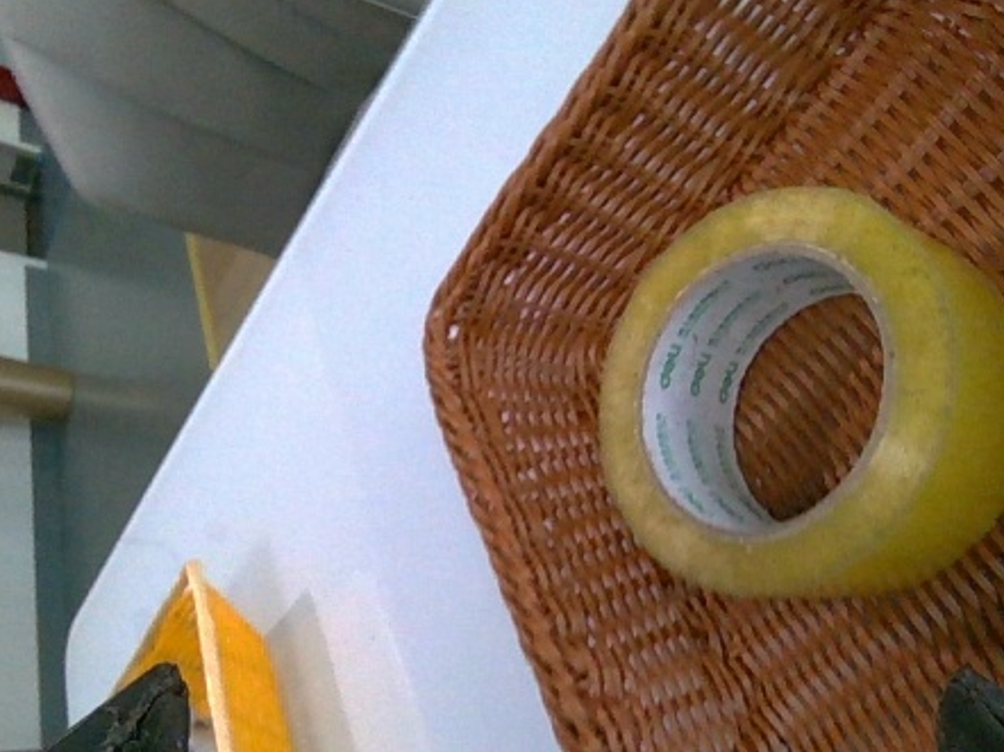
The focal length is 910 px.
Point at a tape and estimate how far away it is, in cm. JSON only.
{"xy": [930, 485], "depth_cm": 21.0}
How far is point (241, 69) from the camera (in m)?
1.147
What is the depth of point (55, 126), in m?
1.117
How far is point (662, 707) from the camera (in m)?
0.287
